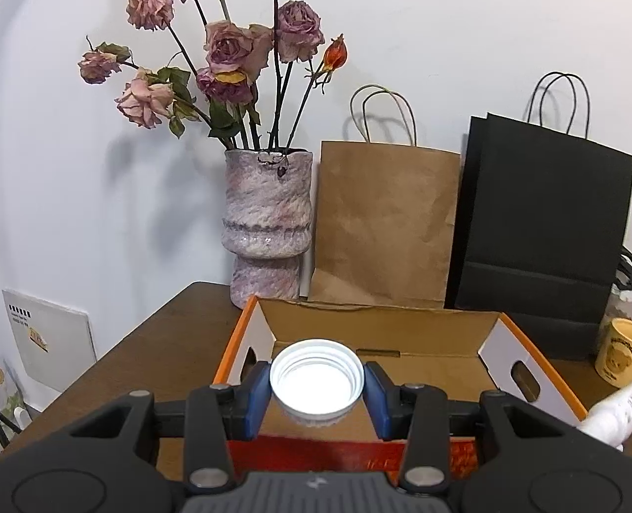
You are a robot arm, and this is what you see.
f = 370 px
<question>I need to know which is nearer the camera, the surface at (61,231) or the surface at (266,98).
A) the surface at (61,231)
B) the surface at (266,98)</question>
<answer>B</answer>
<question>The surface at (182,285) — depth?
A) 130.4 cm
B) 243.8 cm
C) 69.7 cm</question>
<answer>C</answer>
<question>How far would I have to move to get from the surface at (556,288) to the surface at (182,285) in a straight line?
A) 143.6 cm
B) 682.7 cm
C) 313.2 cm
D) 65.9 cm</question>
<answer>D</answer>
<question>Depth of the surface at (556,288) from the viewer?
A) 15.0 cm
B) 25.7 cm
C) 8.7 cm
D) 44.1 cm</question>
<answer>D</answer>
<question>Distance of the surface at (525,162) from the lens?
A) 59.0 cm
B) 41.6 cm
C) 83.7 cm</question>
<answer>B</answer>
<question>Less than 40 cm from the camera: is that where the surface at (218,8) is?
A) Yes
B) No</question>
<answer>B</answer>
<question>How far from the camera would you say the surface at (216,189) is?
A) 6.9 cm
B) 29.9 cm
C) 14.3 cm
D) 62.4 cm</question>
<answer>D</answer>
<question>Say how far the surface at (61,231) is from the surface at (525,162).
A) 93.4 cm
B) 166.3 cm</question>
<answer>A</answer>
